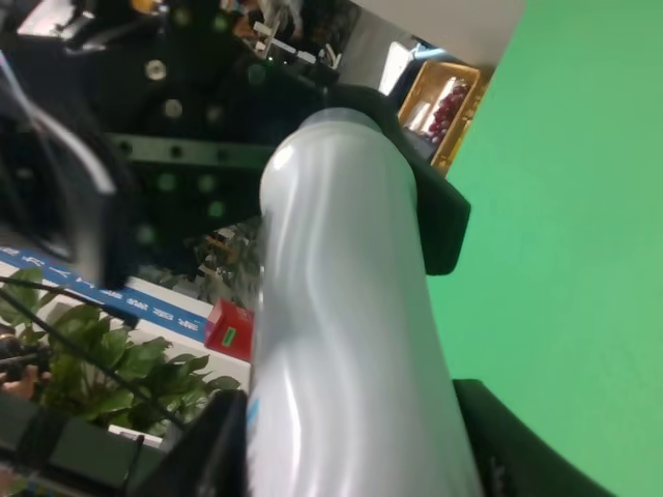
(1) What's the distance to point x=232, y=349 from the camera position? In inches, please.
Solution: About 93.0 in
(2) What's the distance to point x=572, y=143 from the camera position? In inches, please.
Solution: About 21.5 in
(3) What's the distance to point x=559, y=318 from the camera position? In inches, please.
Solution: About 18.5 in
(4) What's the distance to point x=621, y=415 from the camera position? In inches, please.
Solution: About 15.1 in
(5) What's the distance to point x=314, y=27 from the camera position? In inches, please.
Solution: About 162.5 in
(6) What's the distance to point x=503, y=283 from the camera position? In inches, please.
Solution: About 21.7 in
